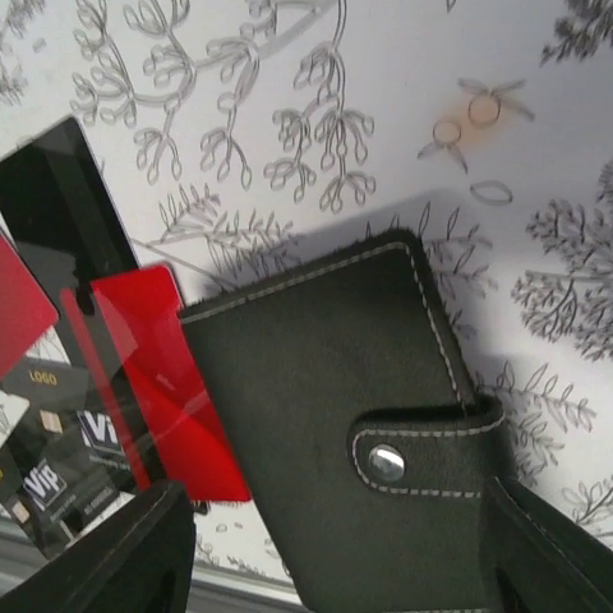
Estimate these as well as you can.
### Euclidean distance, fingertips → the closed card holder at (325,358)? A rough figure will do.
around 5 centimeters

